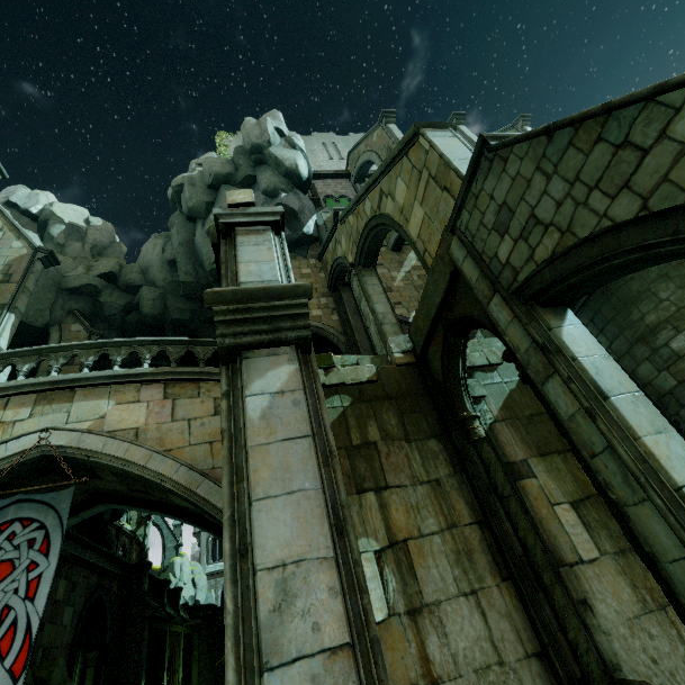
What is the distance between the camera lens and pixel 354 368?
8330mm

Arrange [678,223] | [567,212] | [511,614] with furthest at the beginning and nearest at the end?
[511,614] > [567,212] > [678,223]

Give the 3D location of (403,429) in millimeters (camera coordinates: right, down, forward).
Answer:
(1275, 1821, 7549)

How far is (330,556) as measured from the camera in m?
2.22

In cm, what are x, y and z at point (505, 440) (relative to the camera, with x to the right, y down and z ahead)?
(345, 207, 761)

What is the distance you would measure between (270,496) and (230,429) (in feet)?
2.38

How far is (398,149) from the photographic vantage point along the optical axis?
324 inches

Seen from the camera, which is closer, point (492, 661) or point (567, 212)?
point (567, 212)

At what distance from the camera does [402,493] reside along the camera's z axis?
263 inches

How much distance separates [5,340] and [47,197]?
2351 cm

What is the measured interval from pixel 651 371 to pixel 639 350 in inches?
19.9

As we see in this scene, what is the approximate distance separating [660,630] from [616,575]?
0.82 metres

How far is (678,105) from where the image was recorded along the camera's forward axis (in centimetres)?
303

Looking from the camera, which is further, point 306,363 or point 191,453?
point 191,453

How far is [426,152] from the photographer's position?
7166mm

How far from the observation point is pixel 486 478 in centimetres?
661

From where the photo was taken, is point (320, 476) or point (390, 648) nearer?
point (320, 476)

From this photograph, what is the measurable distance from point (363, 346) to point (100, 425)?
927 centimetres

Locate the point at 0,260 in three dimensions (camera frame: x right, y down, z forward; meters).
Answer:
(-15.43, -3.70, 16.25)

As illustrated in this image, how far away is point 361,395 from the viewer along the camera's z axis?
7996 millimetres

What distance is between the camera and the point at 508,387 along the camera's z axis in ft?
28.0

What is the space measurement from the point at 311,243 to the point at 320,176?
8991mm

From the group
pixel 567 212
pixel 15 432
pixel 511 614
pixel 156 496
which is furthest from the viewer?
pixel 156 496
